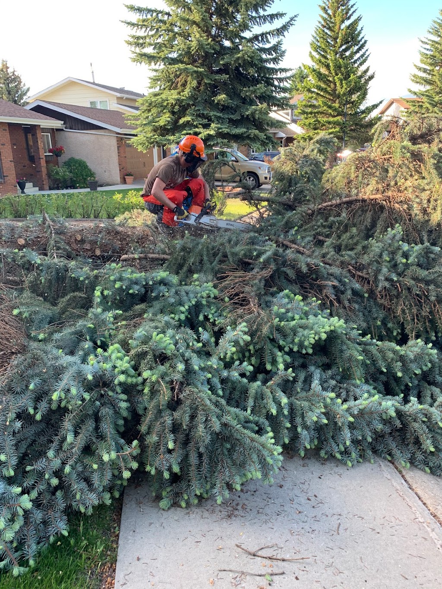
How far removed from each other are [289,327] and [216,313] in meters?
0.58

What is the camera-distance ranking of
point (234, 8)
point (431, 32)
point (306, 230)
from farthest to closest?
point (431, 32) → point (234, 8) → point (306, 230)

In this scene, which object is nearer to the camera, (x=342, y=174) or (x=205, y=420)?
(x=205, y=420)

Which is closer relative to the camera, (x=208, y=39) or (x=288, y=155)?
(x=288, y=155)

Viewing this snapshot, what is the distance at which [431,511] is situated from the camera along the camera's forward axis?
2303 mm

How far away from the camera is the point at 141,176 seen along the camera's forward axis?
23.9 metres

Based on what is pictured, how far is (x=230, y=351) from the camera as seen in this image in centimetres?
250

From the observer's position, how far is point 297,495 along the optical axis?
93.5 inches

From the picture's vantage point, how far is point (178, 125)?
1056 cm

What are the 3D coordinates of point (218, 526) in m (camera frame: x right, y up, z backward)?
(-0.01, -1.26, -2.13)

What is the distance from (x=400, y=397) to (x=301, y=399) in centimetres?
78

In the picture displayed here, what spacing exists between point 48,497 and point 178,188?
13.3 feet

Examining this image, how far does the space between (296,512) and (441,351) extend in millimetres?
2133

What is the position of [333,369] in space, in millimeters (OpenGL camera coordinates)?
(829, -549, -2895)

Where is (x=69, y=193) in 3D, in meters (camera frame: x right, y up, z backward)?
(-4.90, 3.25, -12.75)

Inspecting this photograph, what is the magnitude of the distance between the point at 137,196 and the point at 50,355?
8.80 metres

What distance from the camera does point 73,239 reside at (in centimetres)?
404

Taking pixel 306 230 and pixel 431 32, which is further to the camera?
pixel 431 32

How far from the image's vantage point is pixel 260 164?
58.5 ft

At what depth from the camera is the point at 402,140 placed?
14.6 feet

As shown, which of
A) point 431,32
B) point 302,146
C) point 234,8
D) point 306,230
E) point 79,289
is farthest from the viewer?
point 431,32

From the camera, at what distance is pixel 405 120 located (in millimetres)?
4625

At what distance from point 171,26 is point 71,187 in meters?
11.1
